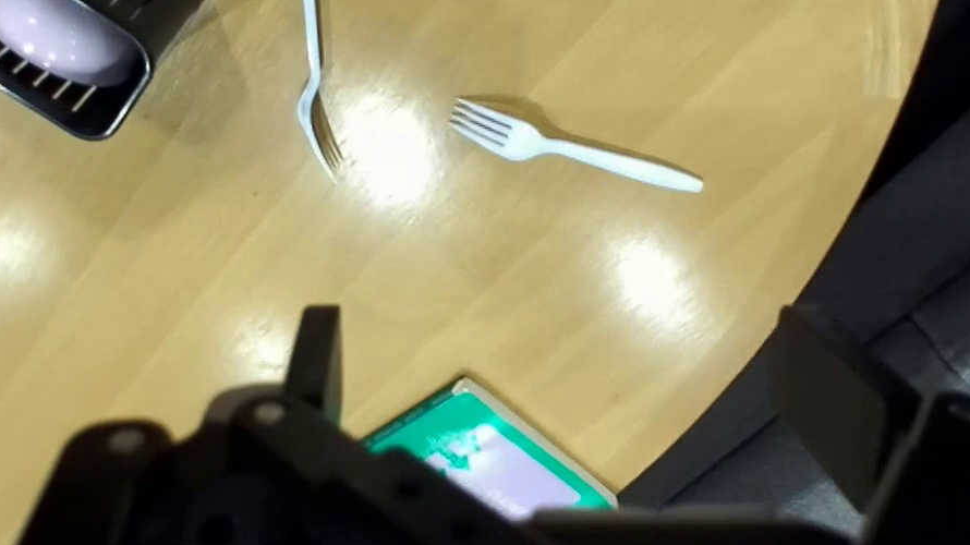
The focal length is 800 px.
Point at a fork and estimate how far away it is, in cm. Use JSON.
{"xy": [487, 126], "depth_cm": 47.2}
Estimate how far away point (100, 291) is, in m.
0.568
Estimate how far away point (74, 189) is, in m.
0.521
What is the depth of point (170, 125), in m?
0.491
